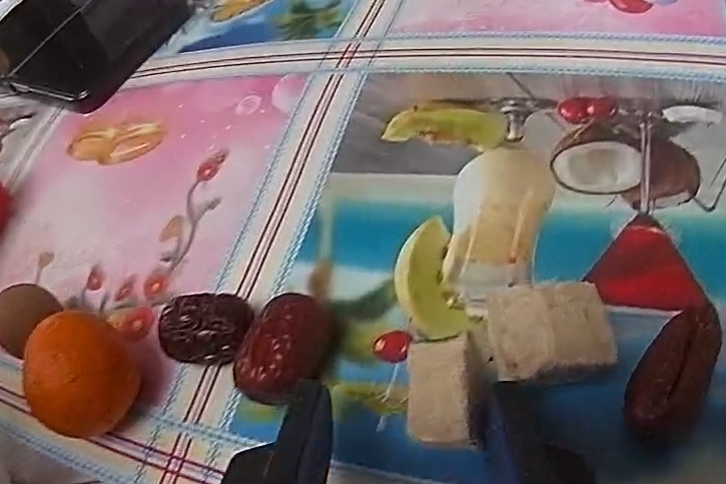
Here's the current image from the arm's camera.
The Euclidean distance from the date seen at [285, 347] to the orange seen at [80, 378] measures 5.1 cm.
Measured across, the date seen at [285, 347] comes to 1.8 cm.
Along its longest axis, the date seen at [285, 347] measures 2.7 cm.
Comparing the brown round fruit seen at [24, 306] and the orange seen at [80, 378], the more distant object is the brown round fruit.
